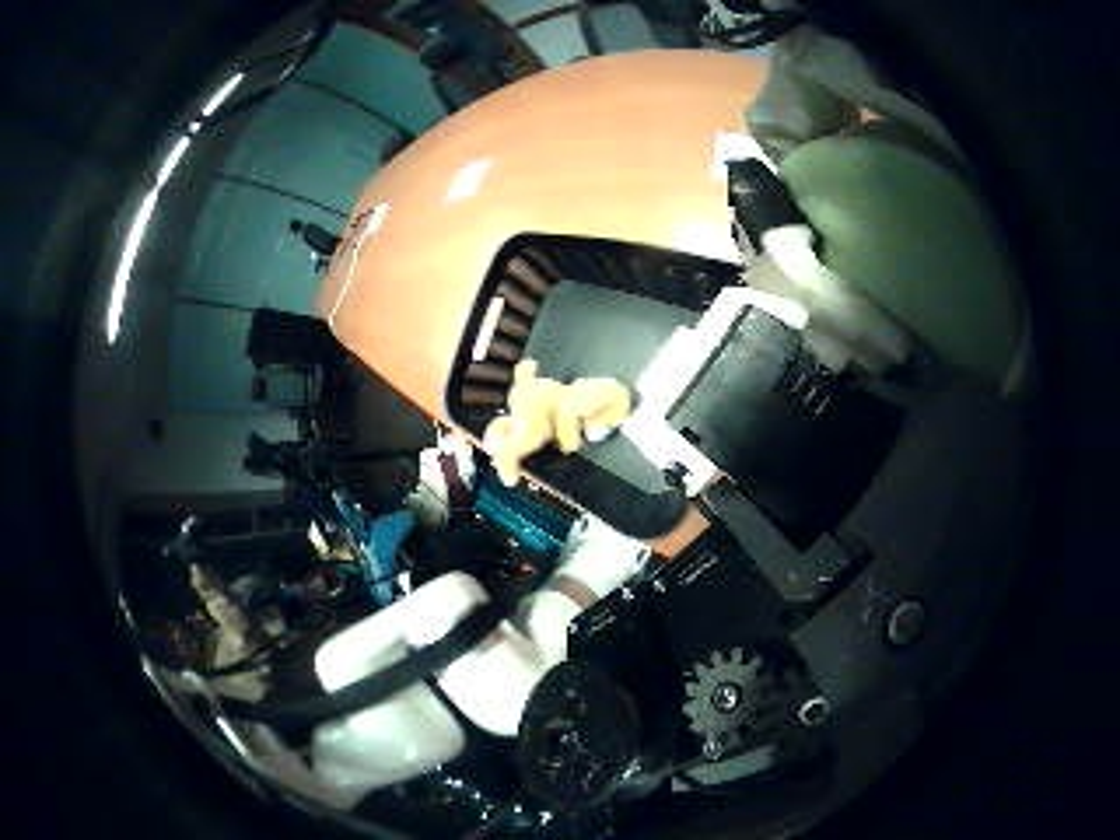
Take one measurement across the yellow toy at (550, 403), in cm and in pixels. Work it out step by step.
Actual span: about 16.9 cm
Endpoints: (479, 443), (596, 379)
Span in the image = sqrt((596 - 479)^2 + (443 - 379)^2) = 133 px
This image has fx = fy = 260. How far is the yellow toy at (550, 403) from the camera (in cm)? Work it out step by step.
Distance from the camera = focal length * actual span / span in the image = 260 * 16.9 / 133 = 33.0 cm
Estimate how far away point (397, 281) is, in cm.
80.2
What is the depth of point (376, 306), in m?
0.878
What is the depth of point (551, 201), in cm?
48.2
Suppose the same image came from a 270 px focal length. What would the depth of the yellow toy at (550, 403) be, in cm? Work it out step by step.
Distance from the camera = focal length * actual span / span in the image = 270 * 16.9 / 133 = 34.3 cm
